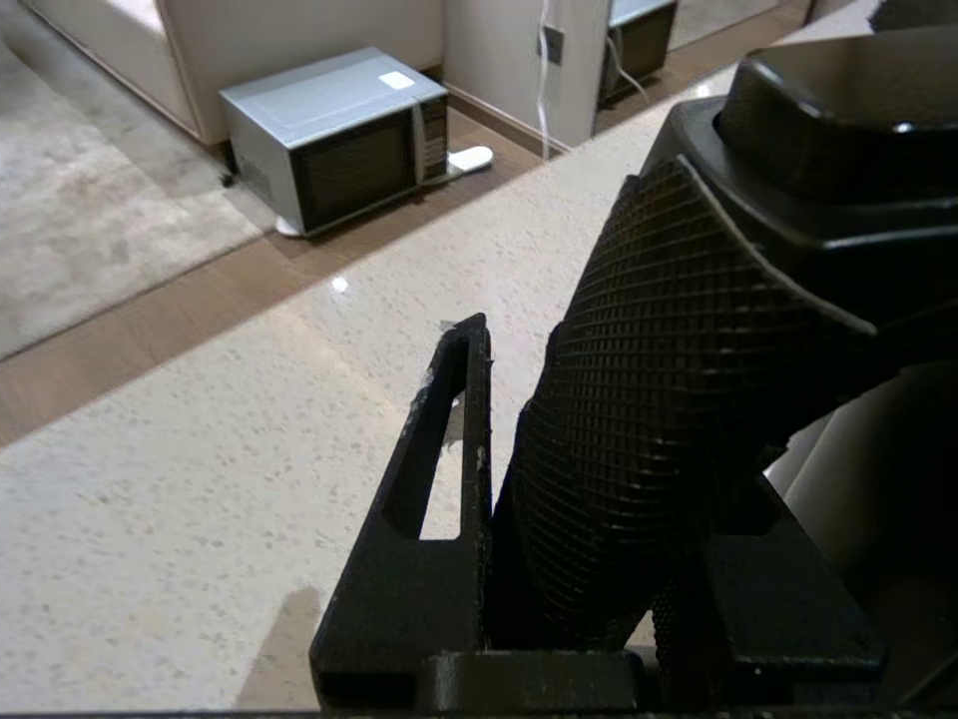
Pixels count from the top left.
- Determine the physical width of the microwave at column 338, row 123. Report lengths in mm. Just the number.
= 558
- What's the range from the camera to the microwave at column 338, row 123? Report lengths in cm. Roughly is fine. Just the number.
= 149
